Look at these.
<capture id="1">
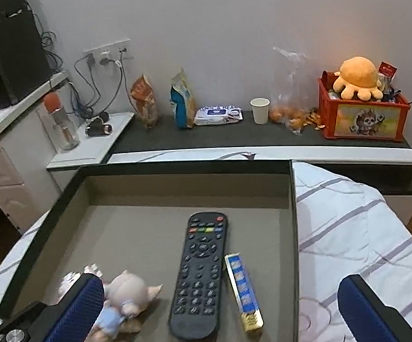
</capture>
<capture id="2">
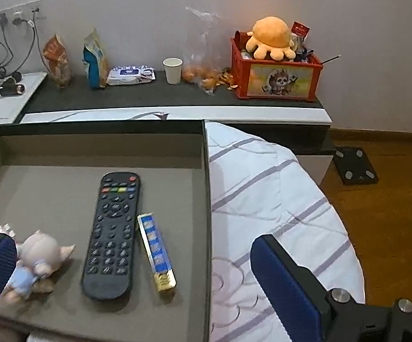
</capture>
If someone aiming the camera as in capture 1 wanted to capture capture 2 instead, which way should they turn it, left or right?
Right

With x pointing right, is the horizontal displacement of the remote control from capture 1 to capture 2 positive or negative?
Negative

